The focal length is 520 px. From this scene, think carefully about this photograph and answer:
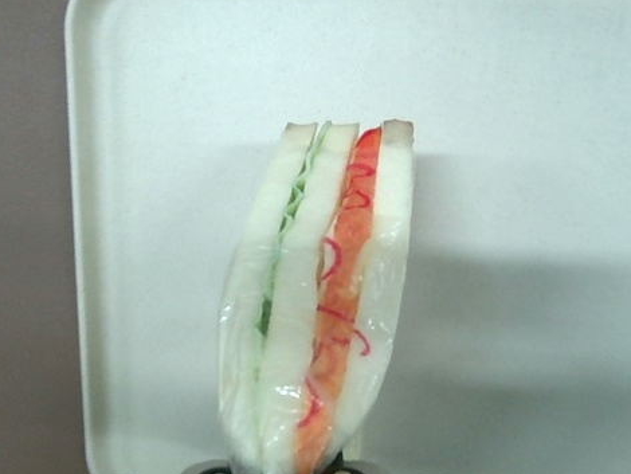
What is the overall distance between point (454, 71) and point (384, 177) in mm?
98

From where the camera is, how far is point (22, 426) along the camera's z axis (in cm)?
27.7

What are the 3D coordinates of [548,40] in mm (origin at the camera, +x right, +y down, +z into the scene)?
(97, -81, 218)

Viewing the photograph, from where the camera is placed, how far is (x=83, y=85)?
0.798 feet

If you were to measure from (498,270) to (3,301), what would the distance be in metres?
0.24

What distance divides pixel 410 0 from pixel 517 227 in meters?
0.11

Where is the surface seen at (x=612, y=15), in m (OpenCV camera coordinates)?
(0.122, -0.090, 0.213)

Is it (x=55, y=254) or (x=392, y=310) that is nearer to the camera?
(x=392, y=310)

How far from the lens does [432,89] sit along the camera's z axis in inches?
8.90

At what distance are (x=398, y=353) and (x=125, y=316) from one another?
135 millimetres

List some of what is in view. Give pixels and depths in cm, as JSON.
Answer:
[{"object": "sandwich", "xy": [318, 318], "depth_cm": 12.8}, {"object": "tray", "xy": [573, 104], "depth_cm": 21.9}]

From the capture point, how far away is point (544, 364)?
0.768ft

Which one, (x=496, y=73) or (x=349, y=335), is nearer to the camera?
(x=349, y=335)

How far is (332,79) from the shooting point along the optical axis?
231mm

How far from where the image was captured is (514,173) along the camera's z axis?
22.5 cm

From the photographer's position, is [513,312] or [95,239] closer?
[513,312]

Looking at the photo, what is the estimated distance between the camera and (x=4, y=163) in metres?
0.26

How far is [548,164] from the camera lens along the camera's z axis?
0.733ft
